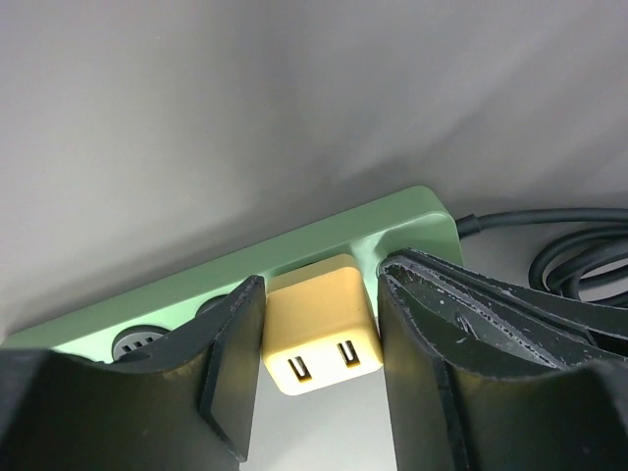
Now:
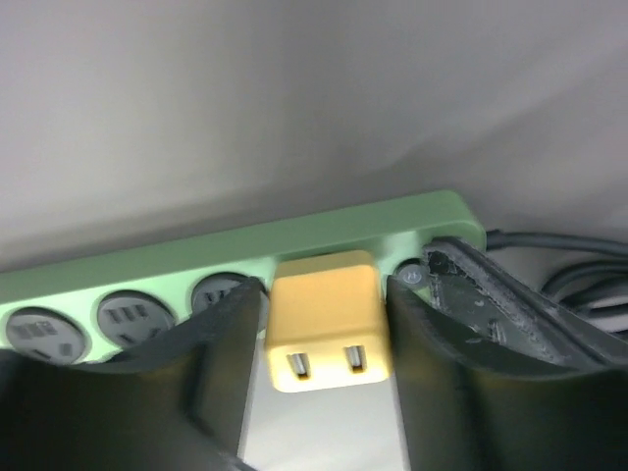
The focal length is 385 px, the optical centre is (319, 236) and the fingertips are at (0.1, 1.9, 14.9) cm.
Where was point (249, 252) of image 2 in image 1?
[244, 272]
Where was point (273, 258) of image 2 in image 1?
[266, 274]
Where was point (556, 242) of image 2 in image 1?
[533, 218]
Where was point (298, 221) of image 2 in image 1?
[286, 236]
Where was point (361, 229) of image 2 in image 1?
[342, 234]
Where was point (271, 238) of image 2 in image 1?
[262, 256]
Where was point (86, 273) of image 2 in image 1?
[101, 316]
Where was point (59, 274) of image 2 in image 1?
[77, 321]
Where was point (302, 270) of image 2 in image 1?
[294, 280]
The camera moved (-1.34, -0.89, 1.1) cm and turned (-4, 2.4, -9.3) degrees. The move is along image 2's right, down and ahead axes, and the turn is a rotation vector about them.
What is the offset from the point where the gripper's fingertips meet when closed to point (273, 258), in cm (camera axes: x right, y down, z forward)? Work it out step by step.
In image 1: (266, 274)
Lens distortion: small
Without the rotation = (266, 274) rotated by (4, -2.4, 9.3) degrees = (246, 237)
Parallax in x = 246 - 273 = -27 px
Pixels from centre = 246 - 319 = -73 px
Depth = (focal length · move right - pixels from centre · move ahead) / parallax = (385 · (-1.34) - (-73) · 1.1) / (-27) = (-515.9 - (-80.3)) / (-27) = -435.6 / (-27) = 16.1 cm
Right of the camera = (x - centre x) · depth / focal length = (273 - 319) · 16.1 / 385 = -1.9 cm
Down from the camera = (y - centre y) · depth / focal length = (258 - 236) · 16.1 / 385 = 0.9 cm
Offset = (right, down, depth) - fingertips = (-1.9, 0.9, 16.1) - (0.1, 1.9, 14.9) = (-2.0, -1.0, 1.2) cm
Between the fingers? maybe
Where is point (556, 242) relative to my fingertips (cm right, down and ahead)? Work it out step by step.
In image 1: (533, 218)
Lens distortion: small
Without the rotation = (533, 218) rotated by (4, -2.4, 9.3) degrees = (515, 225)
Parallax in x = 515 - 556 = -41 px
Pixels from centre = 515 - 319 = 196 px
Depth = (focal length · move right - pixels from centre · move ahead) / parallax = (385 · (-1.34) - 196 · 1.1) / (-41) = (-515.9 - 215.6) / (-41) = -731.5 / (-41) = 17.8 cm
Right of the camera ≈ 11.1 cm
Down from the camera ≈ 0.3 cm
Offset = (right, down, depth) - fingertips = (11.1, 0.3, 17.8) - (0.1, 1.9, 14.9) = (11.0, -1.6, 2.9) cm
Between the fingers? no
